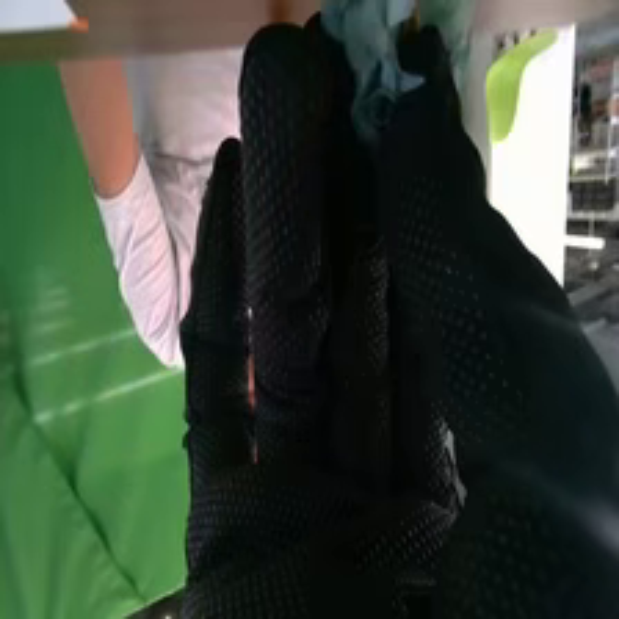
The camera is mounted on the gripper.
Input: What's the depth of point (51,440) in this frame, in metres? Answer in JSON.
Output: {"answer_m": 1.064}
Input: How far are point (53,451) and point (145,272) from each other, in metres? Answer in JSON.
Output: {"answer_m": 0.789}
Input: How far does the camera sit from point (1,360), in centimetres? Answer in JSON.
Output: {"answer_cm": 88.8}
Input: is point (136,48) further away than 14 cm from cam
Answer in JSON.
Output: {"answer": true}
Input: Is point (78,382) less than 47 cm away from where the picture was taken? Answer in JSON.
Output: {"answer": false}
